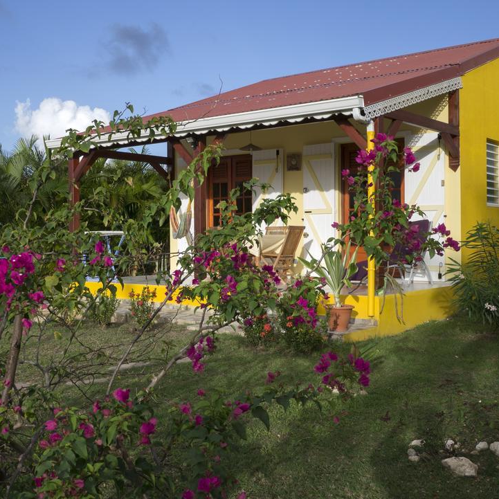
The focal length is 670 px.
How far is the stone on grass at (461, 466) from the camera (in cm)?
356.2
